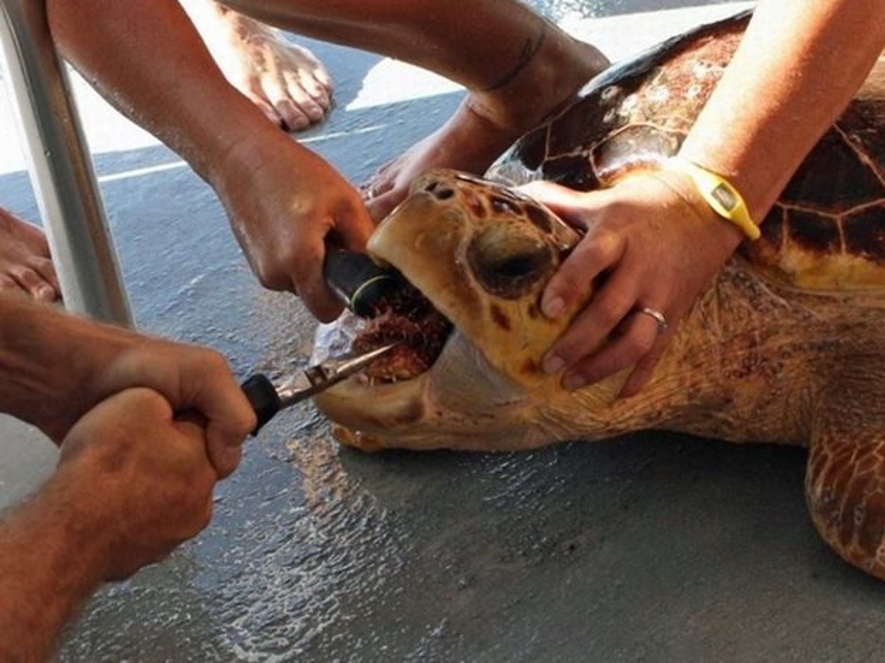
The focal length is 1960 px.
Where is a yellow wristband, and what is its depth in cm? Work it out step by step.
Pixel: (718, 194)
Opposite edges: (676, 156), (759, 234)
Span in the image = √((759 − 676)² + (234 − 156)²) = 114 px
Actual span ≈ 8.3 cm
Depth = focal length × actual span / span in the image = 1960 × 8.3 / 114 = 142.7 cm
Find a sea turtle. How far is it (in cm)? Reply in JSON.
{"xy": [761, 325], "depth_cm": 157.9}
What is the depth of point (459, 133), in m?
2.016
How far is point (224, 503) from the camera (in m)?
1.656
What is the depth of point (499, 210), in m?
1.444
